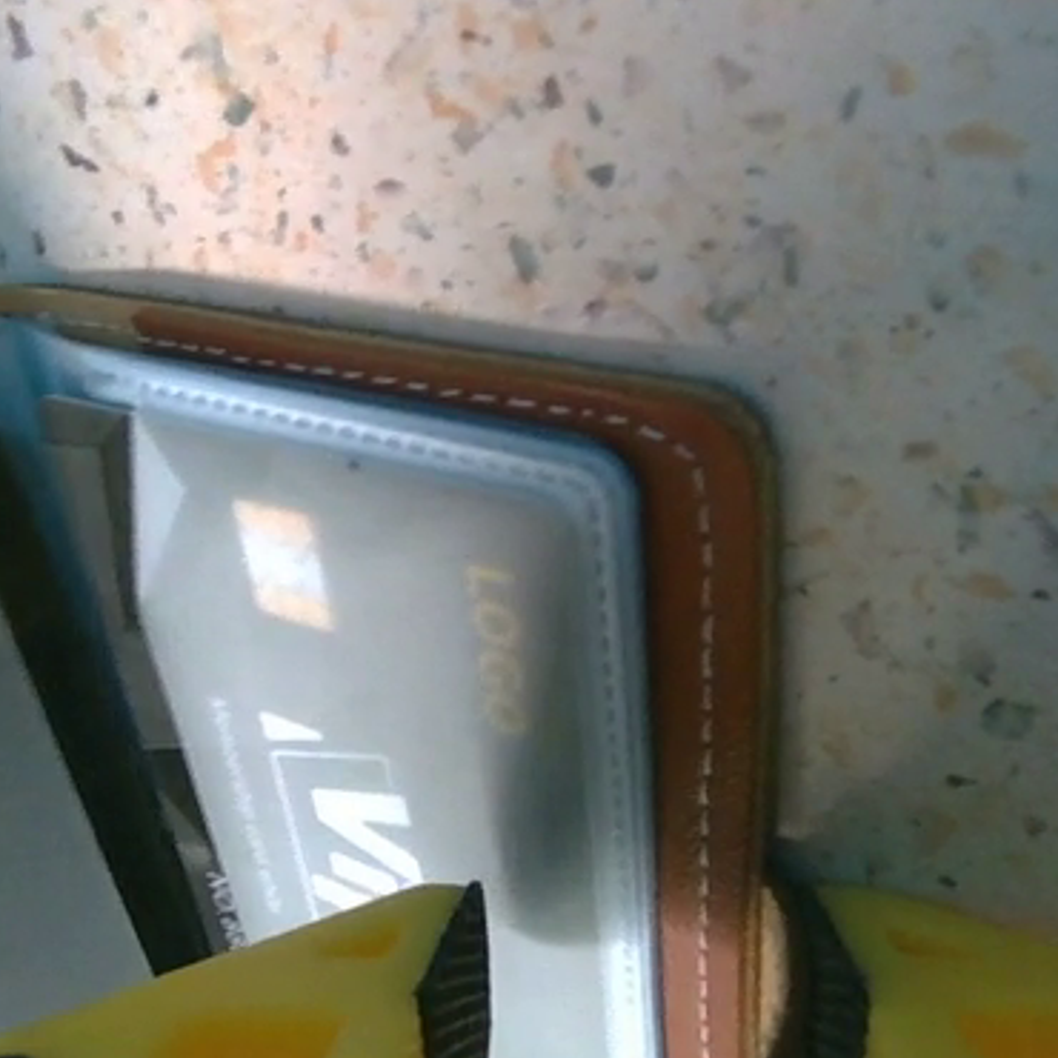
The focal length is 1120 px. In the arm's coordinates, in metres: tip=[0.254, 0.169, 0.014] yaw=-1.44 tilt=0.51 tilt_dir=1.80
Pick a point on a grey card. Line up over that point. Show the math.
Grey card: pixel (373, 696)
Where the gripper would land: (638, 939)
Gap right in the image ≈ -0.024 m
Gap up in the image ≈ 0.017 m
Image right, in the arm's axes = (cos(yaw), sin(yaw)) = (cos(-1.44), sin(-1.44)) = (0.130, -0.991)
Image up, in the arm's axes = (-sin(yaw), cos(yaw)) = (0.991, 0.130)
Move = gap right × image right + gap up × image up = -0.024 × (0.130, -0.991) + 0.017 × (0.991, 0.130) = (0.014, 0.026) m
Goal = tip + move = (0.254, 0.169) + (0.014, 0.026) = (0.268, 0.195) m
Length of the move = √(0.014² + 0.026²) = 0.030 m
Lined up to begin with (within 0.02 m)? 0.030 ≥ 0.02, so no
